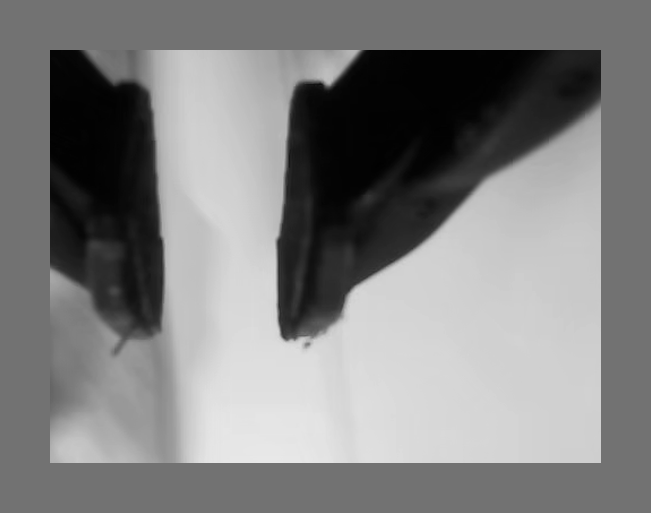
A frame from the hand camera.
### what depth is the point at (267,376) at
Depth: 19.6cm.

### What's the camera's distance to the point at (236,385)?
Around 20.1cm.

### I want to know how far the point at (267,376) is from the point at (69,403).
Around 8.4cm.

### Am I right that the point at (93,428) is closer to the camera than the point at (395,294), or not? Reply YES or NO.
NO

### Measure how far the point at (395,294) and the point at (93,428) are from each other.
roughly 12.8cm

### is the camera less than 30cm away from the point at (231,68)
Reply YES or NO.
YES

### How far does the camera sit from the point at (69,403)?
That's 21.6cm.

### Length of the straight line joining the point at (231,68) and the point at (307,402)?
approx 11.2cm

